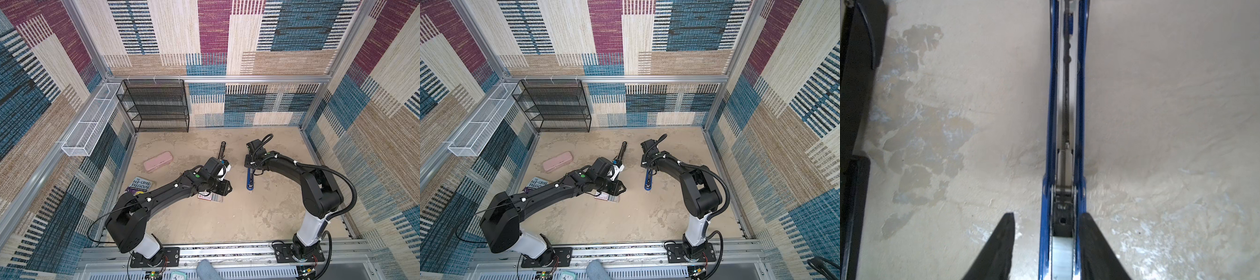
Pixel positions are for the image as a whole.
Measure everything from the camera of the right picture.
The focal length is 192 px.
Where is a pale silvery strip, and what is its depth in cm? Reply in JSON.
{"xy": [1060, 260], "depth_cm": 11.9}
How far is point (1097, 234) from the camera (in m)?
0.08
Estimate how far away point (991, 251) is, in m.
0.07
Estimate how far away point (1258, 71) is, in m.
0.14
